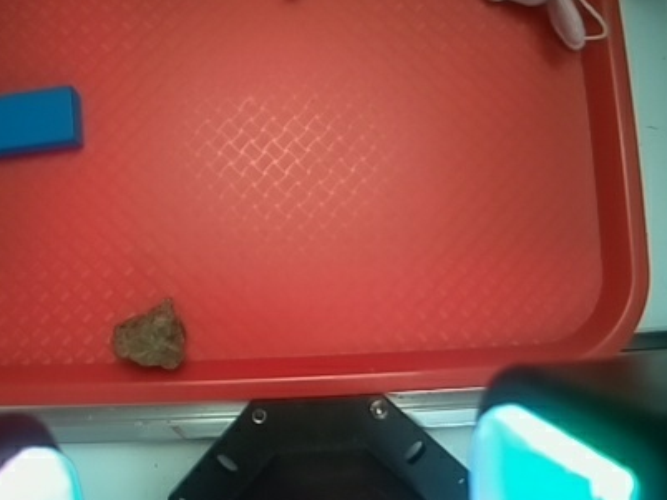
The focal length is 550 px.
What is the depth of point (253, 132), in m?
0.297
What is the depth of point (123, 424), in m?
0.287
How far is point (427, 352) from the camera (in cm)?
28.8
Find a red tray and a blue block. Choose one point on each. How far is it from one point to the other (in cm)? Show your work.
Red tray: at (274, 344), depth ~ 28.8 cm
Blue block: at (24, 122), depth ~ 28.9 cm
Offset in the image plane ~ 17.9 cm
Depth offset = 28.9 - 28.8 = 0.1 cm
Total distance = sqrt(offset in the image plane**2 + depth offset**2) = sqrt(17.9**2 + 0.1**2) = 17.9 cm
